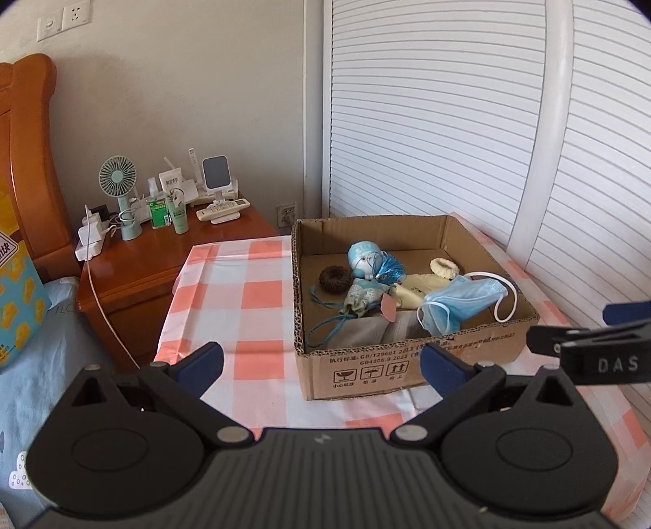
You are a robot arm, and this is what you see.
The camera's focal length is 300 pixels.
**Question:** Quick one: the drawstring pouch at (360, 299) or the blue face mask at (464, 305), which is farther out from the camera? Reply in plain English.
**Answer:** Probably the drawstring pouch.

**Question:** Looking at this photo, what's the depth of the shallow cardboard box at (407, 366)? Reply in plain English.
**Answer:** The depth is 261 millimeters.

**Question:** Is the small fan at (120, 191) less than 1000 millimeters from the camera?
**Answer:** Yes.

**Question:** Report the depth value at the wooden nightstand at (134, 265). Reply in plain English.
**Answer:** Roughly 565 millimeters.

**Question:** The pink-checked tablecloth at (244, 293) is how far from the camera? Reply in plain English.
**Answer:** Its depth is about 411 millimeters.

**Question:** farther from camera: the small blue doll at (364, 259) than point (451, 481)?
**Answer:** Yes.

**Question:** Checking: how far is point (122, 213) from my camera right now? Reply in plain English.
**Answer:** 623 millimeters.

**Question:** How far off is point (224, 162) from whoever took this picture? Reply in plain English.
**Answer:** Somewhere near 681 millimeters.

